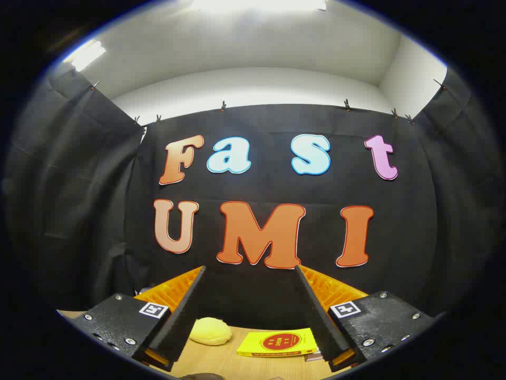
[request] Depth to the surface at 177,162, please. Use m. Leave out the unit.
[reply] 0.968
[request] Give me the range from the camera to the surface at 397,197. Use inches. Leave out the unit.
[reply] 24.0
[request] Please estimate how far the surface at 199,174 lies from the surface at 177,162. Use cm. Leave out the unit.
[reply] 21.0
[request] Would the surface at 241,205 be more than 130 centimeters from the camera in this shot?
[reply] No
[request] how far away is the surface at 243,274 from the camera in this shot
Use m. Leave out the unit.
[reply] 0.677
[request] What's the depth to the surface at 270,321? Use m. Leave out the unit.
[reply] 0.567
